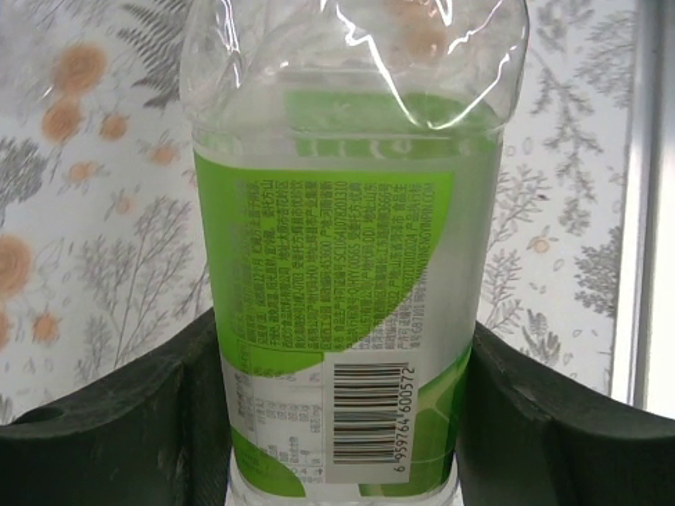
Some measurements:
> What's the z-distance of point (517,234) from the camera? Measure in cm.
I'd say 32 cm.
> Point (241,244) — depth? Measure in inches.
The camera is 3 in from point (241,244).
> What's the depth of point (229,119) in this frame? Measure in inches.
That's 3 in.
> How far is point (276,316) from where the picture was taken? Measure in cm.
Estimated at 9 cm.
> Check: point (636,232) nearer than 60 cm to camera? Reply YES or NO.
YES.
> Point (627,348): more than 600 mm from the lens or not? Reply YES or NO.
NO.
